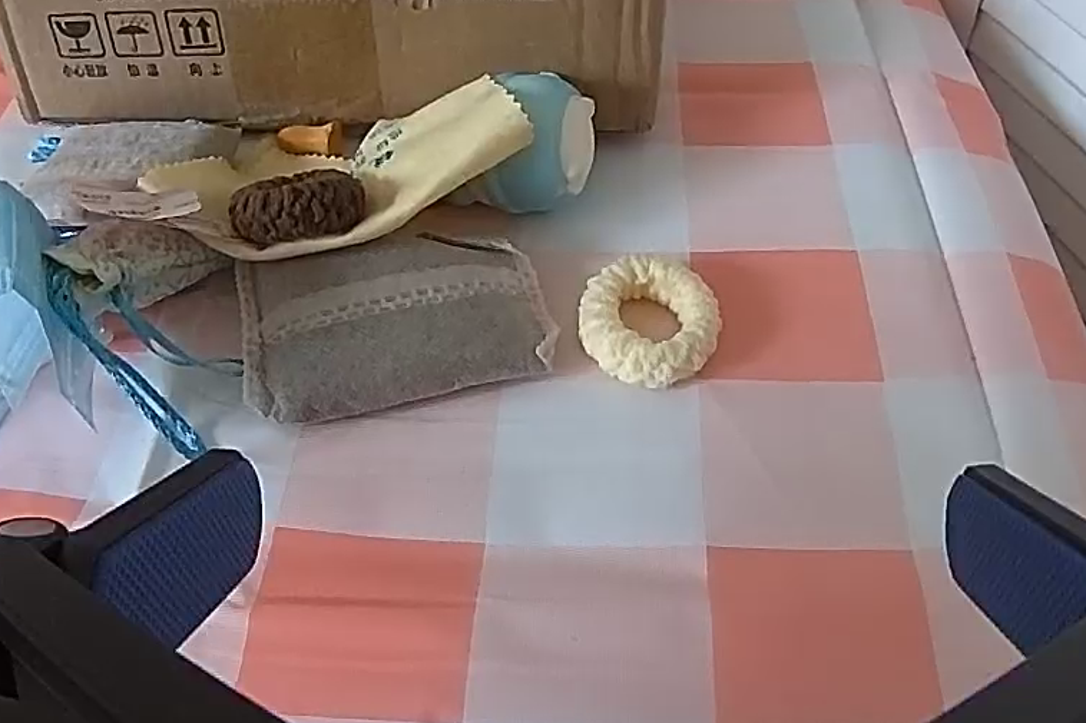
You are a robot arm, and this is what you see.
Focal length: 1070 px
the cream scrunchie grasp width (cm) = 4.2
nearer the camera, the cream scrunchie or the pink-and-white checked cloth = pink-and-white checked cloth
